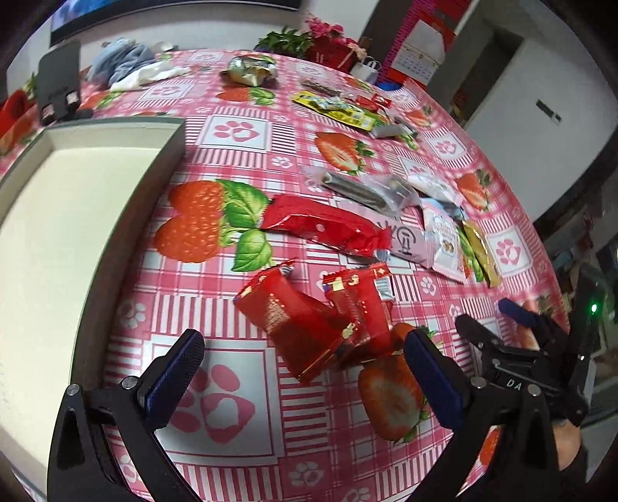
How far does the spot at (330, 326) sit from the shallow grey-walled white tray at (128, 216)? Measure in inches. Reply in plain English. In the real scene, the shallow grey-walled white tray at (128, 216) and the spot at (330, 326) are separated by 5.1in, point to point.
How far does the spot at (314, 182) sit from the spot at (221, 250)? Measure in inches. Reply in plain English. In the real scene, the spot at (221, 250) and the spot at (314, 182) are separated by 4.3in, point to point.
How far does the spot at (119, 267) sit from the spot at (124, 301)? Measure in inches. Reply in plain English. In the real scene, the spot at (124, 301) and the spot at (119, 267) are separated by 0.8in, point to point.
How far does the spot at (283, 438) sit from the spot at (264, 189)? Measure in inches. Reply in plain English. In the real scene, the spot at (264, 189) and the spot at (283, 438) are separated by 6.9in, point to point.
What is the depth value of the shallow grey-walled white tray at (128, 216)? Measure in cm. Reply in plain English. Measured from the camera, the shallow grey-walled white tray at (128, 216) is 10.7cm away.
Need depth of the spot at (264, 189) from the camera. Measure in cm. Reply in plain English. From where the picture was taken, the spot at (264, 189) is about 18.4cm away.
